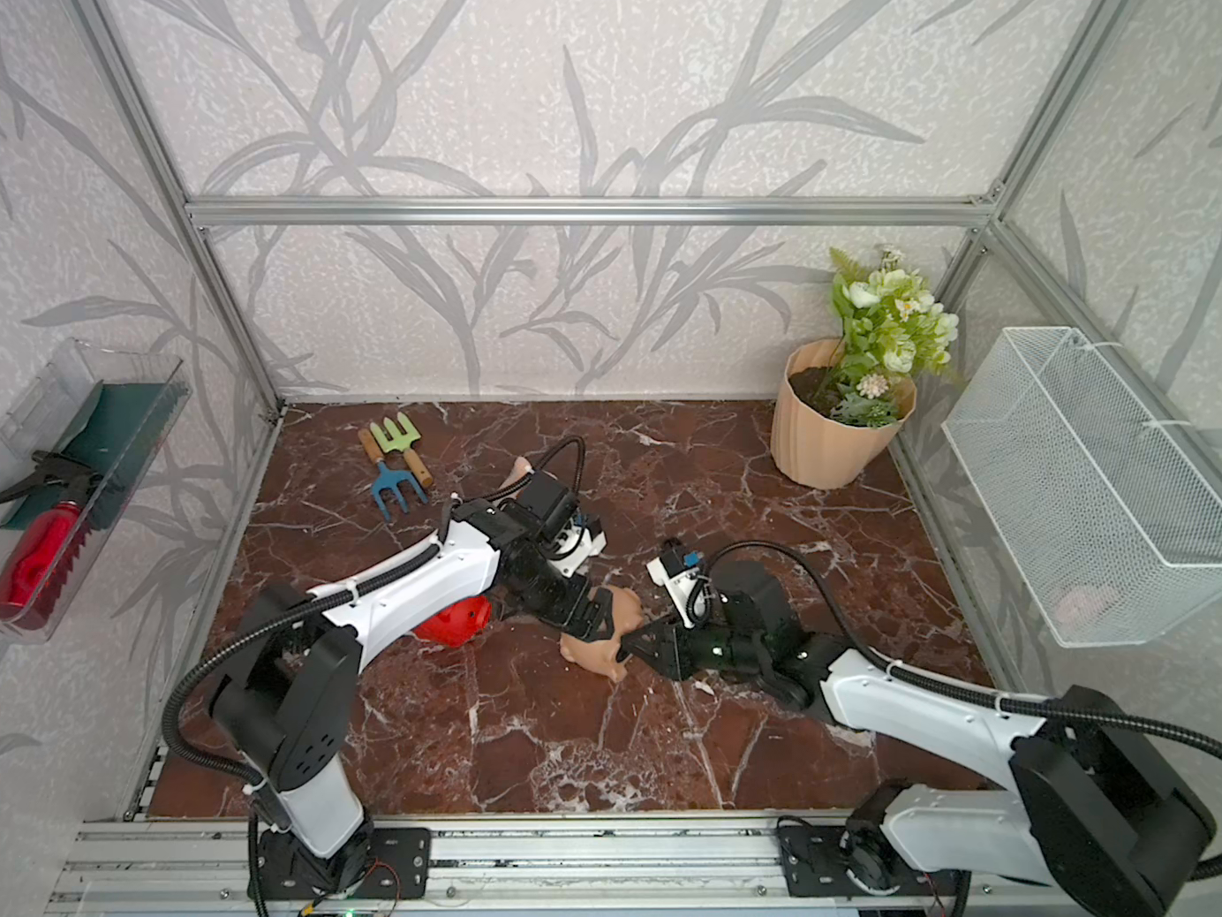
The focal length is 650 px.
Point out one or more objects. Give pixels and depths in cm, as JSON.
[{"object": "aluminium base rail", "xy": [697, 899], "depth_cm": 73.6}, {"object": "peach flower pot", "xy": [812, 446], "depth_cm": 100.4}, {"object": "blue toy garden fork", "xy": [385, 479], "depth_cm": 110.0}, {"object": "aluminium frame crossbar", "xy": [208, 214], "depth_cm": 94.9}, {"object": "red spray bottle", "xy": [40, 557], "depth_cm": 59.5}, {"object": "green toy garden rake", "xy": [403, 441], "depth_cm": 115.9}]
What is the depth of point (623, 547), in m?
1.032
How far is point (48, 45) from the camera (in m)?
0.730
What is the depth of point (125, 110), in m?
0.830
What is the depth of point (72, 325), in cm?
77.0
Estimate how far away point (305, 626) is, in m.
0.497
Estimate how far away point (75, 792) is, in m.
0.774
